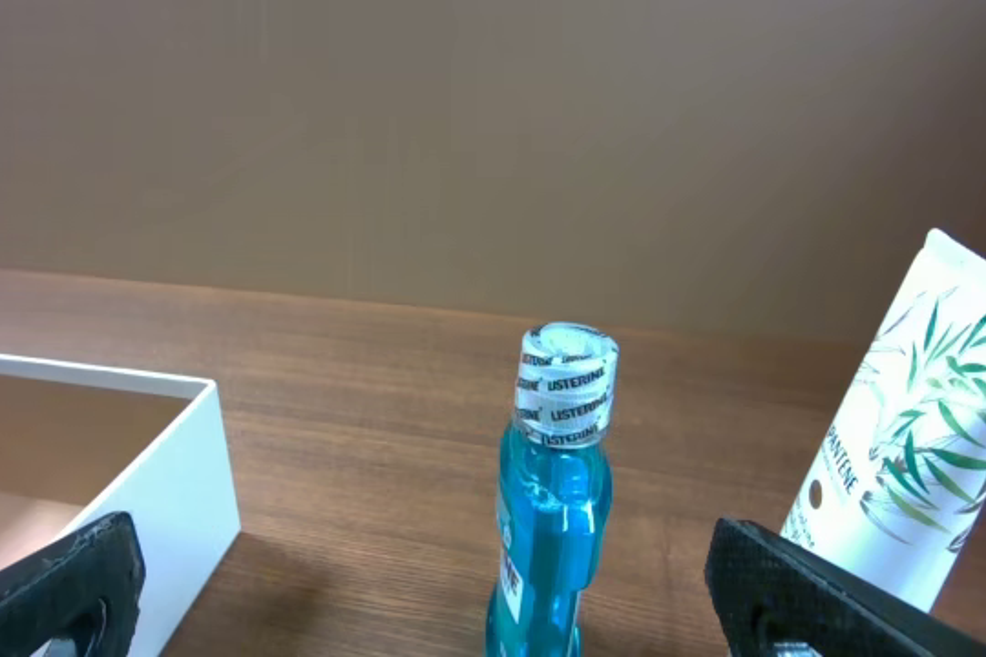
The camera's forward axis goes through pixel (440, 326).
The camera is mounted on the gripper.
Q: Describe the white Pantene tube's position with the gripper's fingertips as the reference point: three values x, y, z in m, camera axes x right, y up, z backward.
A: (0.124, 0.001, -0.060)
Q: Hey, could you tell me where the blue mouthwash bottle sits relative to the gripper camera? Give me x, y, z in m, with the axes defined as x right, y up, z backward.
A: (0.035, -0.055, -0.183)
